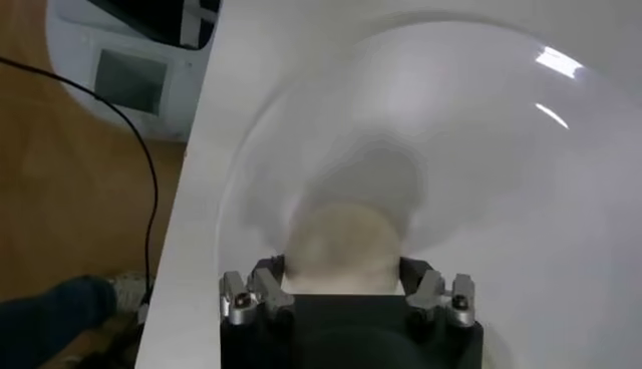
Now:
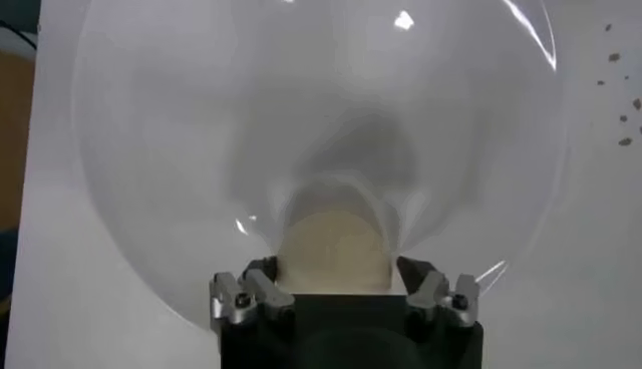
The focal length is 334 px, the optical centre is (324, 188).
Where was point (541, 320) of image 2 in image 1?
out of view
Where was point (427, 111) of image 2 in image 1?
[541, 241]
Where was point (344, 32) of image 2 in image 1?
[460, 164]
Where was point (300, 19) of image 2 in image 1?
[419, 151]
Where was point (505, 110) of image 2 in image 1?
[624, 245]
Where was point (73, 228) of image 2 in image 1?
[192, 333]
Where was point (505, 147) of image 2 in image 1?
[626, 282]
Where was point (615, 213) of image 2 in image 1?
out of view
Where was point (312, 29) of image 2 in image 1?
[430, 160]
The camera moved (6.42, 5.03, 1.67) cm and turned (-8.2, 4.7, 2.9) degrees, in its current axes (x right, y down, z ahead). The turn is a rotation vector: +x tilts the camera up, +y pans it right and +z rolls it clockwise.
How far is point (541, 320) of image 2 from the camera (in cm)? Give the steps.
Same point in image 1: out of view, so can't triangulate
Estimated depth ≈ 26.2 cm
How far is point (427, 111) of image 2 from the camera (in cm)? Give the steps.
Same point in image 1: (541, 241)
Lens distortion: small
Without the rotation = (541, 241) rotated by (8.2, -4.7, -2.9) degrees = (503, 182)
Shift in x = 503 - 427 = 76 px
Pixels from centre = 503 - 324 = 179 px
Depth = (focal length × move right - pixels from centre × move ahead) / shift = (334 × 6.42 - 179 × 1.67) / 76 = (2144.28 - 298.93) / 76 = 1845.35 / 76 = 24.3 cm
